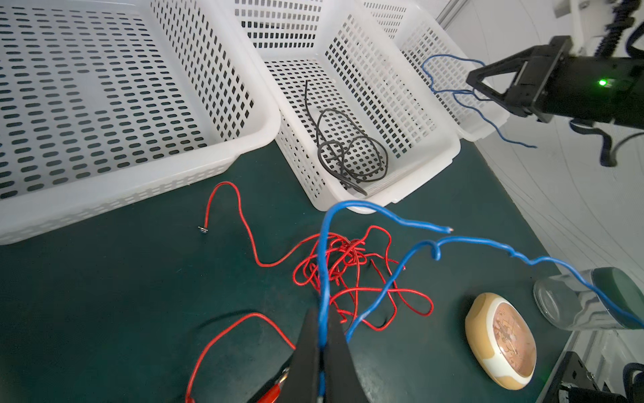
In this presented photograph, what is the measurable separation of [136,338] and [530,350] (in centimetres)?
47.9

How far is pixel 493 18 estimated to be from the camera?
565 millimetres

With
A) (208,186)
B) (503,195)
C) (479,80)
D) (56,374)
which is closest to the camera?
(56,374)

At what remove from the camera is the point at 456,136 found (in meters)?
0.343

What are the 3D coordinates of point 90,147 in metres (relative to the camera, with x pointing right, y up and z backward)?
(-0.230, 0.044, -0.228)

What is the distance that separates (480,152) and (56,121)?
0.835 meters

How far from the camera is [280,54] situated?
41.1 centimetres

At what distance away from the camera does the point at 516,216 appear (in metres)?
0.522

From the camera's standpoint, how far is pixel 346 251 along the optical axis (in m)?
0.260

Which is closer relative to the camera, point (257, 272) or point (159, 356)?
point (159, 356)

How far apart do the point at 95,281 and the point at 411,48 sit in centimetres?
72.5

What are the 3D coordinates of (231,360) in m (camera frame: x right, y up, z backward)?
(-0.081, -0.144, -0.209)

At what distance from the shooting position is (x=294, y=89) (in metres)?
0.391

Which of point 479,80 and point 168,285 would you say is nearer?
point 168,285

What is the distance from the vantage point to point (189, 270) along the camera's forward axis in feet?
0.737

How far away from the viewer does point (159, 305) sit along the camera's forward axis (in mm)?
204

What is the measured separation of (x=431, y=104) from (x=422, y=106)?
0.041ft
